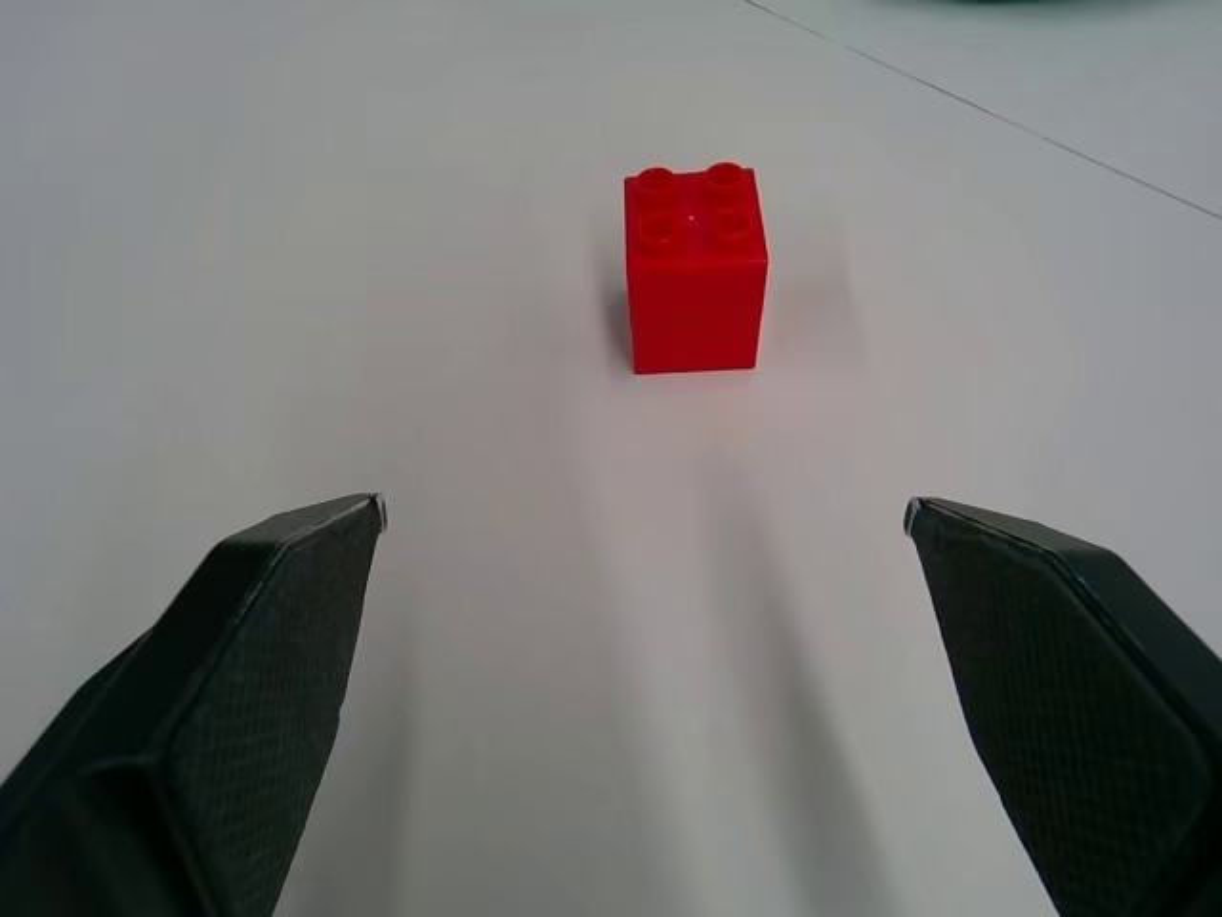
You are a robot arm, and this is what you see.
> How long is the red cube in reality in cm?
4.6 centimetres
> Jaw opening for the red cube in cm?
3.0 centimetres
